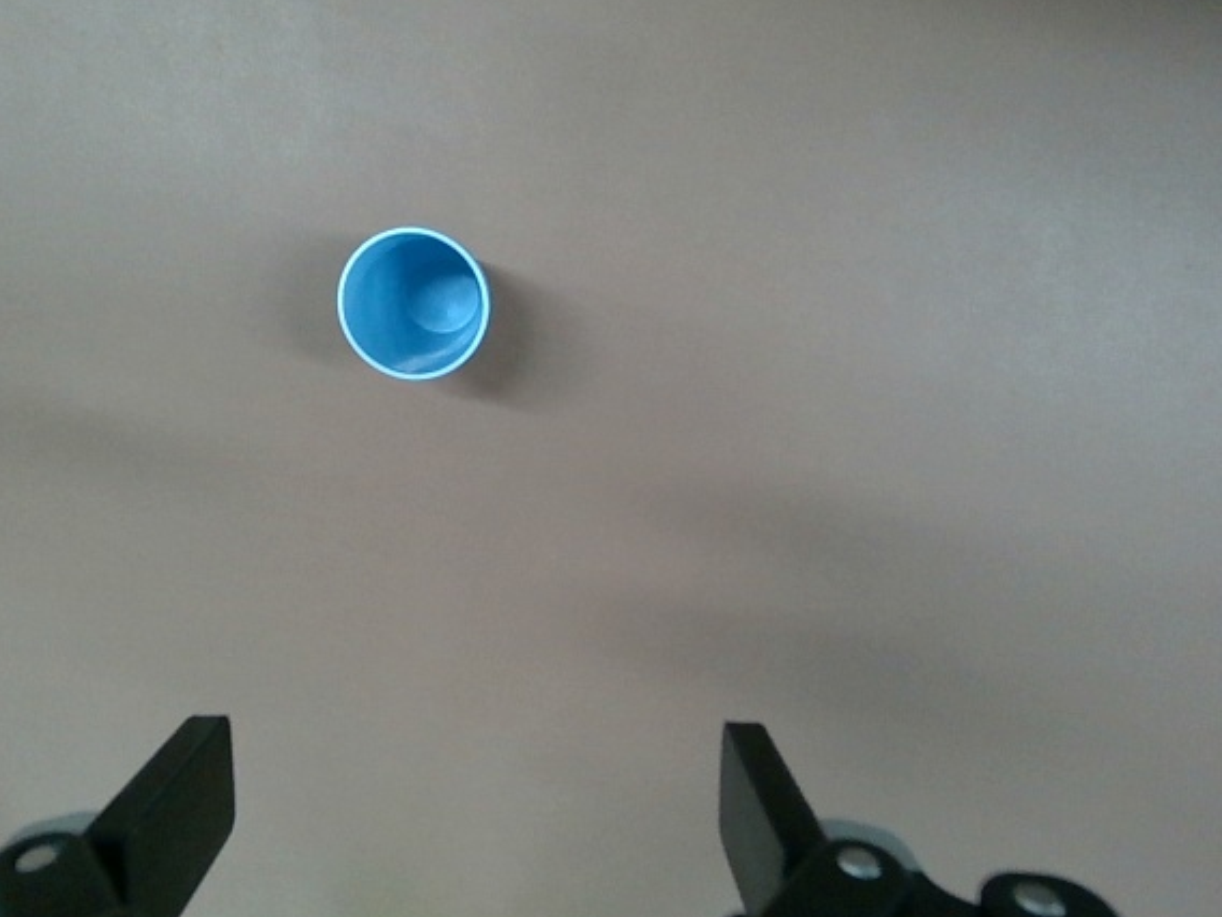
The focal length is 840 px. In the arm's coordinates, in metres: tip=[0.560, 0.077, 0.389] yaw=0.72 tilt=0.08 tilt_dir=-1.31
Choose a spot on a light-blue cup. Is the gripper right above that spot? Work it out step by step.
Light-blue cup: at (411, 291)
Going straight down, the gripper lands at: (537, 415)
Gap right in the picture: about -0.078 m
Gap up in the picture: about 0.081 m
Picture right, in the arm's axes = (cos(yaw), sin(yaw)) = (cos(0.72), sin(0.72)) = (0.752, 0.659)
Picture up, in the arm's axes = (-sin(yaw), cos(yaw)) = (-0.659, 0.752)
Move = gap right * picture right + gap up * picture up = -0.078 * (0.752, 0.659) + 0.081 * (-0.659, 0.752) = (-0.112, 0.010) m
Goal = tip + move = (0.560, 0.077) + (-0.112, 0.010) = (0.448, 0.087) m
Distance to move = sqrt((-0.112)^2 + 0.010^2) = 0.112 m
Lined up (within 0.02 m)? 0.112 >= 0.02, so no
